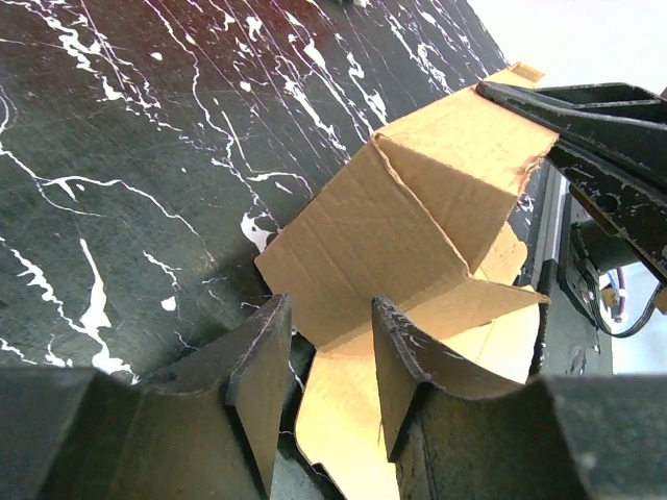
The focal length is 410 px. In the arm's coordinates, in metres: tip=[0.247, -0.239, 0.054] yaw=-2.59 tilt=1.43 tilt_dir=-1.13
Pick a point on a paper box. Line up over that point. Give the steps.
Paper box: pixel (406, 226)
Where the gripper would land: (266, 337)
Error right in the image ≈ 0.005 m
Error up in the image ≈ 0.019 m
Image right, in the arm's axes = (cos(yaw), sin(yaw)) = (cos(-2.59), sin(-2.59)) = (-0.852, -0.524)
Image up, in the arm's axes = (-sin(yaw), cos(yaw)) = (0.524, -0.852)
Move = error right · image right + error up · image up = 0.005 · (-0.852, -0.524) + 0.019 · (0.524, -0.852) = (0.006, -0.019) m
Goal = tip + move = (0.247, -0.239) + (0.006, -0.019) = (0.253, -0.258) m
Distance to move = √(0.006² + (-0.019)²) = 0.01992 m
Lined up before moving (within 0.02 m)? 0.01992 < 0.02, so yes
